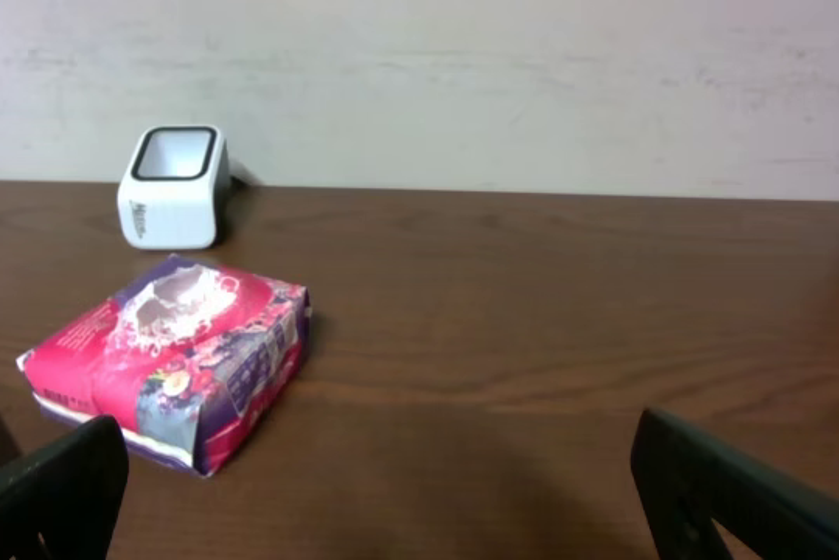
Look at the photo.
The forward offset of the white box-shaped barcode scanner located at [177, 178] from the gripper's fingertips along the gripper's axis is 15.0 in.
The sideways correction needed to align the end effector with the white box-shaped barcode scanner located at [177, 178] is 7.1 in left.
